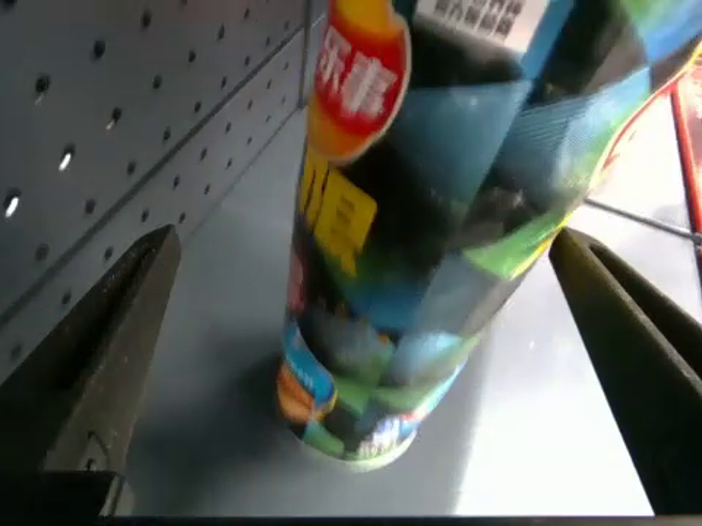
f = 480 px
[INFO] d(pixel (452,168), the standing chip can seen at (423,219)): 1.2 cm
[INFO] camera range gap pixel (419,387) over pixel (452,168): 5.6 cm
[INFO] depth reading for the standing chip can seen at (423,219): 9.2 cm
